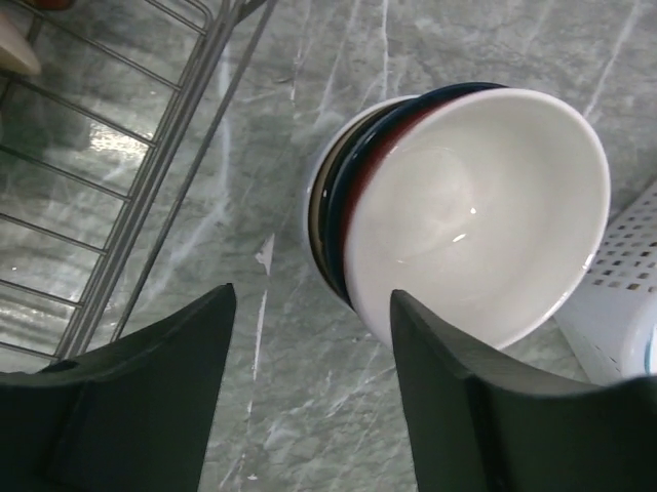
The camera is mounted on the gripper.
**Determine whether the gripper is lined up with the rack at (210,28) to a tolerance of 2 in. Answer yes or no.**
no

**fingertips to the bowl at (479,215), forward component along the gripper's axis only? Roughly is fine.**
2 in

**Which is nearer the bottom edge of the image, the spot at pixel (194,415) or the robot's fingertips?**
the spot at pixel (194,415)

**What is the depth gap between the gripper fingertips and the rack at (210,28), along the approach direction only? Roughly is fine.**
6 in

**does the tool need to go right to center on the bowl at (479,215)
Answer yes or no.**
yes

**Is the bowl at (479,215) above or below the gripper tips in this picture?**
above

